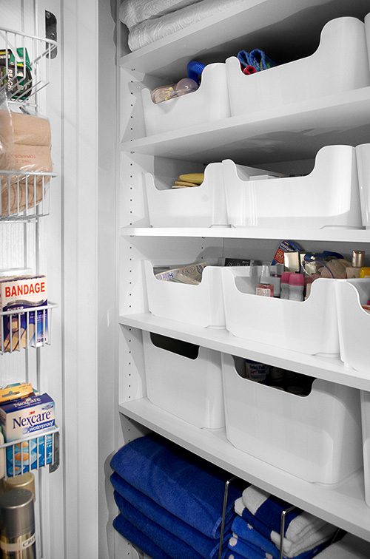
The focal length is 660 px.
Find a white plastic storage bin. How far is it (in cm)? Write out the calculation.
Position in the image: (294, 425)
Edge pixels: (225, 398), (361, 452)
Size in pixels = sqrt((361 - 225)^2 + (452 - 398)^2) = 146 px
Real size ≈ 23.4 cm
Depth = focal length * real size / size in pixels = 660 * 23.4 / 146 = 105.8 cm
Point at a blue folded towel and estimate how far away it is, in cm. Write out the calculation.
Position in the image: (177, 480)
Edge pixels: (122, 446), (231, 516)
Size in pixels = sqrt((231 - 122)^2 + (516 - 446)^2) = 130 px
Real size ≈ 24.2 cm
Depth = focal length * real size / size in pixels = 660 * 24.2 / 130 = 122.9 cm
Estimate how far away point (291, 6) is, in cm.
104.5
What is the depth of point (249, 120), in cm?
107.2
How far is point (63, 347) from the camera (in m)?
1.09
